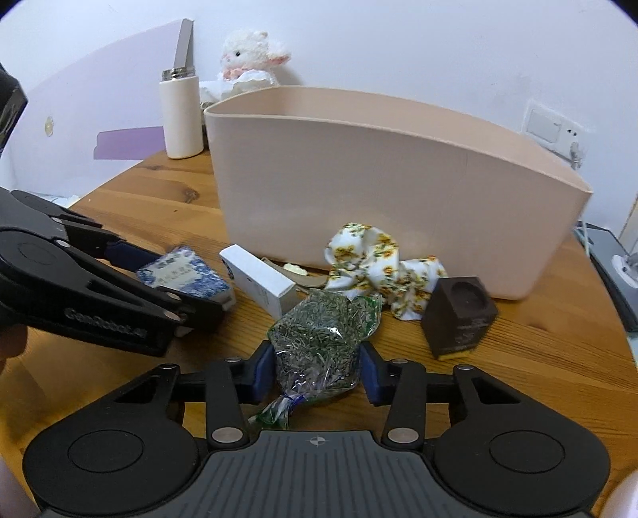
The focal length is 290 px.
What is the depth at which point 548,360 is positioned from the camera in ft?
0.561

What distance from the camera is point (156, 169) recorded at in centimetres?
38.7

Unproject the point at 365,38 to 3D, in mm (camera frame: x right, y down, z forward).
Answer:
(98, -476, 441)

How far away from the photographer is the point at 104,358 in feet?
0.511

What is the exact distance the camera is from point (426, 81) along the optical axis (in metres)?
0.463

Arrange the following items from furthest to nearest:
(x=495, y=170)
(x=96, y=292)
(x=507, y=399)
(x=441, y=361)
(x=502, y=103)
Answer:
(x=502, y=103), (x=441, y=361), (x=495, y=170), (x=96, y=292), (x=507, y=399)

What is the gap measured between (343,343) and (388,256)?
69mm

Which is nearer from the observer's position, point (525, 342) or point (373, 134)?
point (373, 134)

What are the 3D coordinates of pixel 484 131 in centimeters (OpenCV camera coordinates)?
(19.8, -17.3, 27.7)

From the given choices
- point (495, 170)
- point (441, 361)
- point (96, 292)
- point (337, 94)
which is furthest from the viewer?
point (337, 94)

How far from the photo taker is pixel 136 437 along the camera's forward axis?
0.163ft

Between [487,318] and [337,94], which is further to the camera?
[337,94]

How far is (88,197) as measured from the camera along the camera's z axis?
12.82 inches

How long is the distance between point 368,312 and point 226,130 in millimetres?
132

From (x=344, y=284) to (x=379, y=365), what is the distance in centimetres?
8.4

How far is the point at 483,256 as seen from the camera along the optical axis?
7.04 inches

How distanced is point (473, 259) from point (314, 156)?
12.4 cm

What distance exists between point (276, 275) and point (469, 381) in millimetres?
126

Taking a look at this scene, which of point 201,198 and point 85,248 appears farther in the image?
point 201,198

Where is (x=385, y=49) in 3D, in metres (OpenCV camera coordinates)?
(0.138, -0.452, 0.445)

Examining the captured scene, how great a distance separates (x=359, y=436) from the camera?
2.26 inches

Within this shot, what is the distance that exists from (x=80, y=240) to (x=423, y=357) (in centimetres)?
22.5

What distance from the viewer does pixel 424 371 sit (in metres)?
0.087
